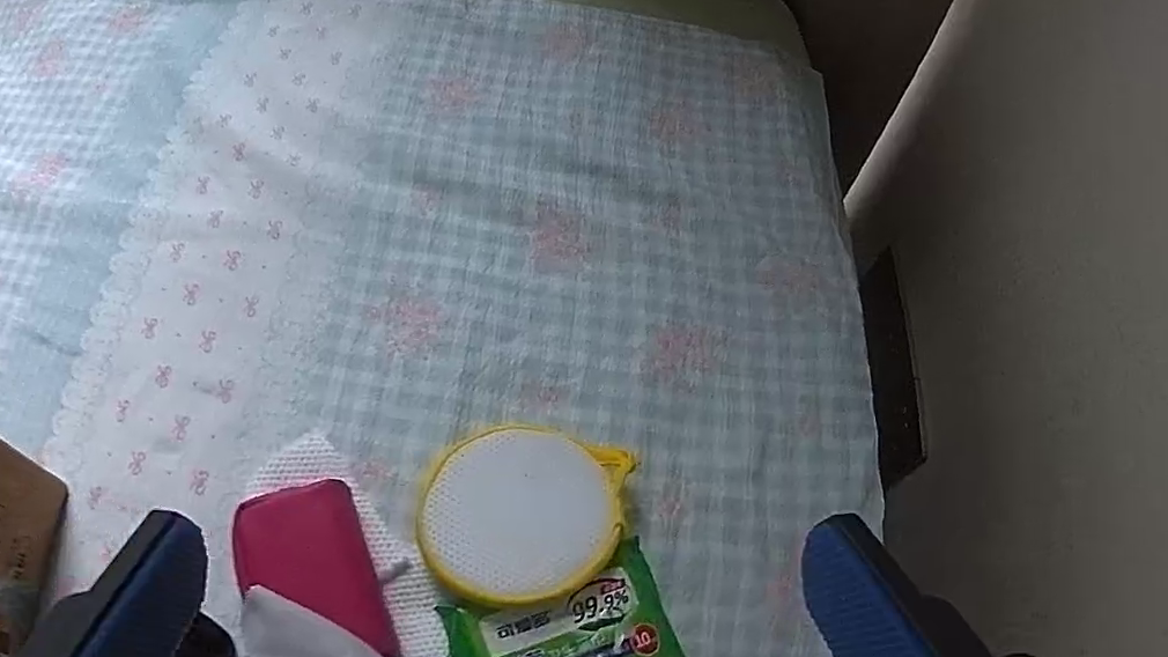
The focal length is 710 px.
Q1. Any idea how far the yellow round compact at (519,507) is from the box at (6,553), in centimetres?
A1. 30.1 centimetres

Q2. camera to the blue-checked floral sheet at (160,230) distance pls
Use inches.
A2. 19.0 inches

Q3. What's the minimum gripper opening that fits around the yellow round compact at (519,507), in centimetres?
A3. 10.9 centimetres

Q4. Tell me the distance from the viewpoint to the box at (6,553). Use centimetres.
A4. 32.1 centimetres

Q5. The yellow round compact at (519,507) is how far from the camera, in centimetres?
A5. 36.8 centimetres

